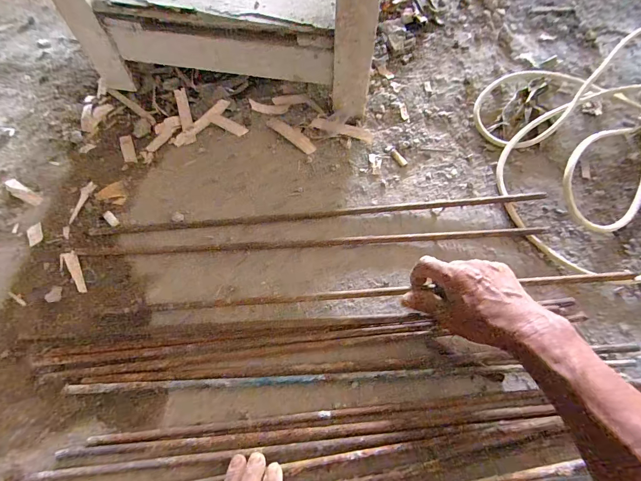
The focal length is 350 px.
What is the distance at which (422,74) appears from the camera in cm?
62.2

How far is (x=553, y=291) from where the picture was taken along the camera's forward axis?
45.7 centimetres

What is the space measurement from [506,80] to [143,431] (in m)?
0.75

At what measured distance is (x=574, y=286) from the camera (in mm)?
458

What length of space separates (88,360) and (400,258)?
413 mm

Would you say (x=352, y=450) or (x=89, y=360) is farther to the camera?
(x=89, y=360)

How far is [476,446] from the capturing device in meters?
0.37

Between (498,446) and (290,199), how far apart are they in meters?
0.39

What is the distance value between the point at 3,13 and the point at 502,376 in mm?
1111

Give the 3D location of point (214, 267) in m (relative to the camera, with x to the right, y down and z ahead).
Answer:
(-0.142, 0.036, 0.466)

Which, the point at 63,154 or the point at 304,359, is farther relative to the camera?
the point at 63,154

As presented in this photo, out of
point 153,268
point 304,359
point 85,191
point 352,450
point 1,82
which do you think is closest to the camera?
point 352,450

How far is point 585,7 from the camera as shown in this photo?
696mm

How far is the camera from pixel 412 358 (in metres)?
0.41

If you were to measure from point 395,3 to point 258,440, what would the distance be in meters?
0.79

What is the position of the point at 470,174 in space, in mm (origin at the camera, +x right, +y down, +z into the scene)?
(230, -101, 534)

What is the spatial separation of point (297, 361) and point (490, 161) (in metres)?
0.41

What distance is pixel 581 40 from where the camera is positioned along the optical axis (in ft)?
2.17

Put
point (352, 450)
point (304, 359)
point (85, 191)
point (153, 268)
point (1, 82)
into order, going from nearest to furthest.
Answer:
point (352, 450), point (304, 359), point (153, 268), point (85, 191), point (1, 82)

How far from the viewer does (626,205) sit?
507mm

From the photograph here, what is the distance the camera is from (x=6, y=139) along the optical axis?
578mm

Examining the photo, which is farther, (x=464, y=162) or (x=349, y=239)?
(x=464, y=162)

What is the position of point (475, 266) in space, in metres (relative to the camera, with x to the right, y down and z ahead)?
(0.165, 0.028, 0.371)
